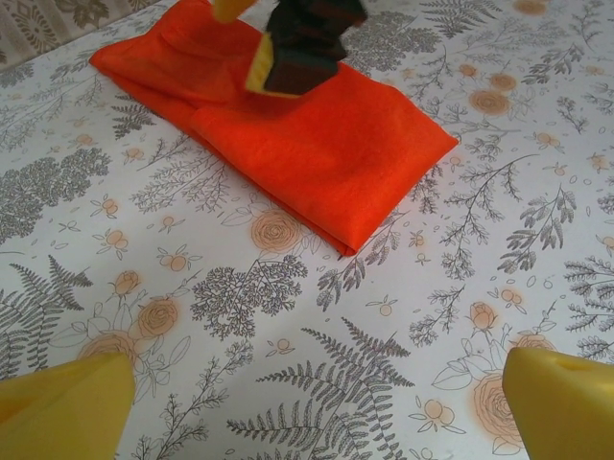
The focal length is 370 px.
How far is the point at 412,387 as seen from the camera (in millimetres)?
229

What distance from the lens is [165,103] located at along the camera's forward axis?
37.3cm

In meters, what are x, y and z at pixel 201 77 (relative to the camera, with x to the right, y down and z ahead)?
(-0.110, -0.156, 0.378)

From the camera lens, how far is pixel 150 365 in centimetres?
24.0

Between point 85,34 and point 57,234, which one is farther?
point 85,34

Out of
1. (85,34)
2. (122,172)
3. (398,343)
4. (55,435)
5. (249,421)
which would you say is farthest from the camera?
(85,34)

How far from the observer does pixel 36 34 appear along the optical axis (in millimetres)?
463

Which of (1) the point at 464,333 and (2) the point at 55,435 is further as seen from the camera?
(1) the point at 464,333

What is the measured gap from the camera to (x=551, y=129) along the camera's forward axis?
354 millimetres

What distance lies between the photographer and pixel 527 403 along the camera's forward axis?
85mm

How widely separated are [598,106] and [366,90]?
0.243 metres

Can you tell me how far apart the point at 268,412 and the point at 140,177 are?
0.746 ft

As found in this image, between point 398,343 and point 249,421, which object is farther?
point 398,343

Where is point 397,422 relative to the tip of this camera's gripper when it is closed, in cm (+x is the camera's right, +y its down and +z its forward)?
(5.0, 7.9, 12.5)

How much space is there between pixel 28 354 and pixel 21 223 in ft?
0.387

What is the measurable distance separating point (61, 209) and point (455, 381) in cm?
33.0

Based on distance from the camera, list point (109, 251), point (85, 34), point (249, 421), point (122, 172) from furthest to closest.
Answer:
1. point (85, 34)
2. point (122, 172)
3. point (109, 251)
4. point (249, 421)

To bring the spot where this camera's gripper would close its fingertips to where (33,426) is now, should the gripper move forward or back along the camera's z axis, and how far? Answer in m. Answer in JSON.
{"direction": "back", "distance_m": 0.030}

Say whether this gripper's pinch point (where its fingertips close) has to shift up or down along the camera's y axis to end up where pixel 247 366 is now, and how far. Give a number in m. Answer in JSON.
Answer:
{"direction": "down", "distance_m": 0.053}

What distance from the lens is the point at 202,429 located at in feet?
0.717

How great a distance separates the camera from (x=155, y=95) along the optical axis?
37.9cm

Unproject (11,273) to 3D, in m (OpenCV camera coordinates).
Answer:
(-0.225, 0.033, 0.279)

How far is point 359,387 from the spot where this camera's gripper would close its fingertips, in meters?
0.152

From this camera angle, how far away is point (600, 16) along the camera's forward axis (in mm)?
464

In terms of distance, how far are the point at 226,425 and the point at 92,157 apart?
27.0 cm

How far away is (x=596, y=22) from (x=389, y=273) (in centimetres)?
45.2

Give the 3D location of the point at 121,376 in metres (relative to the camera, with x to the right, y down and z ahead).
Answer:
(-0.046, 0.036, 0.091)
